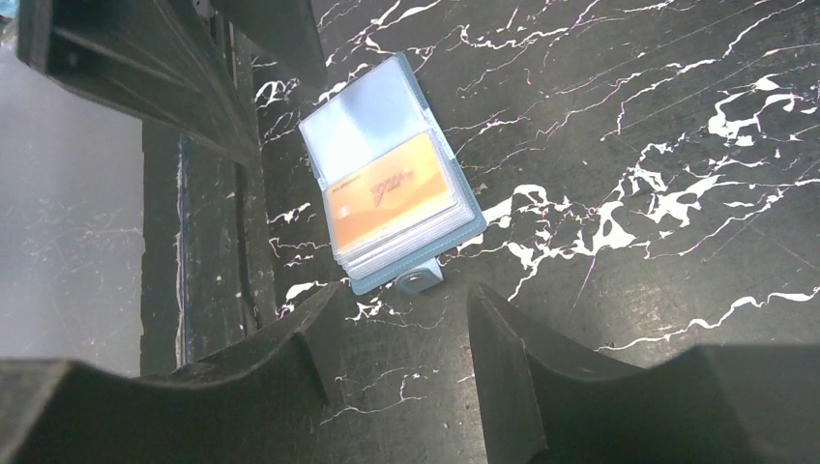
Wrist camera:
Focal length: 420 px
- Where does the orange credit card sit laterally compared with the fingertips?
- Left 0.6 centimeters
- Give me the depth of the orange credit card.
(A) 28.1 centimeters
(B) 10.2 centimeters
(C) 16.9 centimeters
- A
